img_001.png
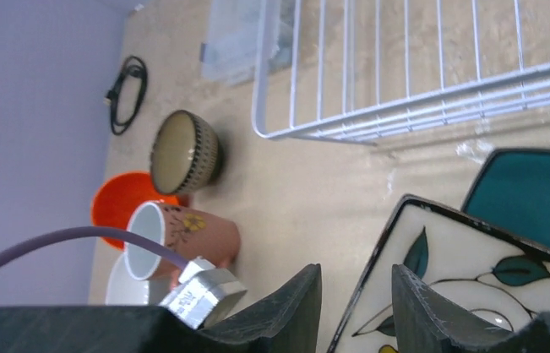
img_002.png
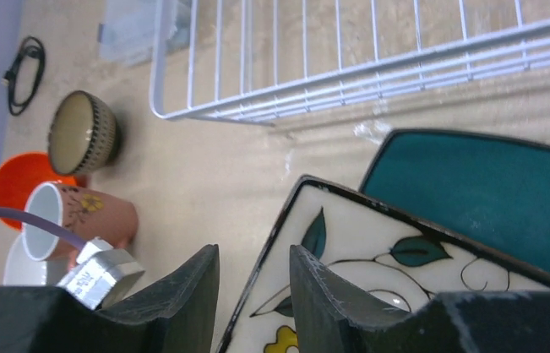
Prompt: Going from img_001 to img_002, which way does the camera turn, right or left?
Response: right

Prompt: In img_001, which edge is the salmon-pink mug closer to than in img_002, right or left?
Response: right

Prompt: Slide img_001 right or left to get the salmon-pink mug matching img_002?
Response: left

